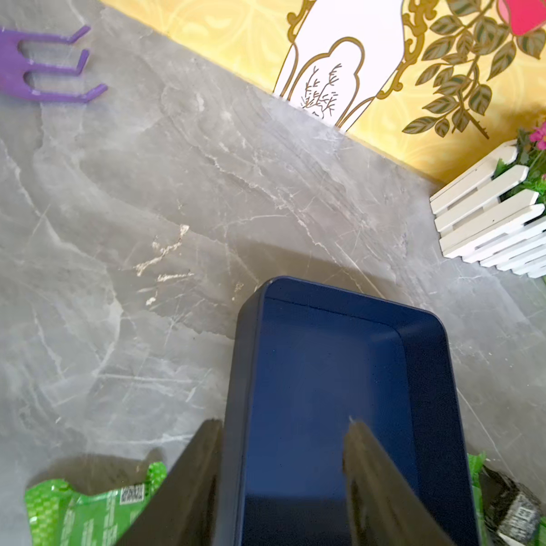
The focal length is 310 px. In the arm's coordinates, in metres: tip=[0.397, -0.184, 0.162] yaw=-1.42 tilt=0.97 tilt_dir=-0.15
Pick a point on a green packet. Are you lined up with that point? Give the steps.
Green packet: at (71, 518)
Spot straight below the gripper: (195, 425)
Offset right in the image ≈ -0.067 m
Offset up in the image ≈ -0.042 m
Image right, in the arm's axes = (cos(yaw), sin(yaw)) = (cos(-1.42), sin(-1.42)) = (0.150, -0.989)
Image up, in the arm's axes = (-sin(yaw), cos(yaw)) = (0.989, 0.150)
Move = offset right * image right + offset up * image up = -0.067 * (0.150, -0.989) + (-0.042) * (0.989, 0.150) = (-0.052, 0.060) m
Goal = tip + move = (0.397, -0.184) + (-0.052, 0.060) = (0.345, -0.124) m
Distance to move = sqrt((-0.052)^2 + 0.060^2) = 0.079 m
Lined up (within 0.02 m)? 0.079 >= 0.02, so no
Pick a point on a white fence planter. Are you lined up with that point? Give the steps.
White fence planter: at (499, 234)
Spot straight below the gripper: (195, 425)
Offset right in the image ≈ 0.330 m
Offset up in the image ≈ 0.193 m
Image right, in the arm's axes = (cos(yaw), sin(yaw)) = (cos(-1.42), sin(-1.42)) = (0.150, -0.989)
Image up, in the arm's axes = (-sin(yaw), cos(yaw)) = (0.989, 0.150)
Move = offset right * image right + offset up * image up = 0.330 * (0.150, -0.989) + 0.193 * (0.989, 0.150) = (0.240, -0.297) m
Goal = tip + move = (0.397, -0.184) + (0.240, -0.297) = (0.637, -0.481) m
Distance to move = sqrt(0.240^2 + (-0.297)^2) = 0.382 m
Lined up (within 0.02 m)? 0.382 >= 0.02, so no
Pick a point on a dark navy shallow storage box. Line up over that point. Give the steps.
Dark navy shallow storage box: at (338, 355)
Spot straight below the gripper: (195, 425)
Offset right in the image ≈ 0.128 m
Offset up in the image ≈ 0.055 m
Image right, in the arm's axes = (cos(yaw), sin(yaw)) = (cos(-1.42), sin(-1.42)) = (0.150, -0.989)
Image up, in the arm's axes = (-sin(yaw), cos(yaw)) = (0.989, 0.150)
Move = offset right * image right + offset up * image up = 0.128 * (0.150, -0.989) + 0.055 * (0.989, 0.150) = (0.074, -0.118) m
Goal = tip + move = (0.397, -0.184) + (0.074, -0.118) = (0.471, -0.302) m
Distance to move = sqrt(0.074^2 + (-0.118)^2) = 0.139 m
Lined up before moving (within 0.02 m)? 0.139 >= 0.02, so no
